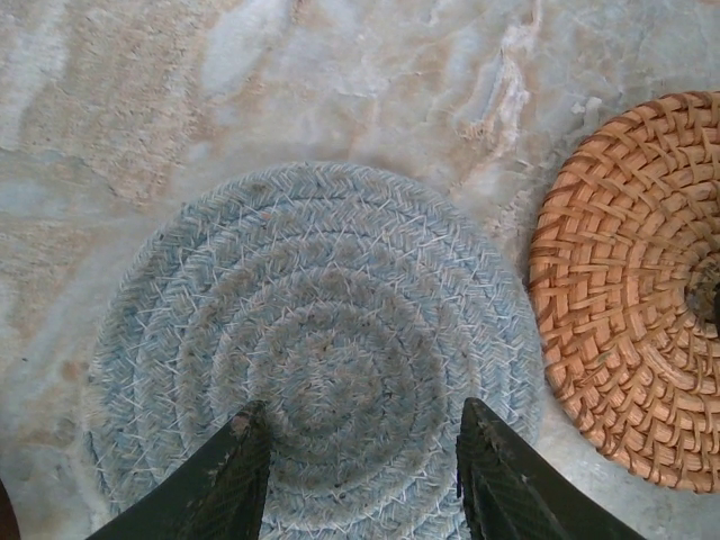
Find the grey-blue braided coaster and give the pixel.
<316, 326>
The surface at <503, 28> is how far from the camera?
114 millimetres
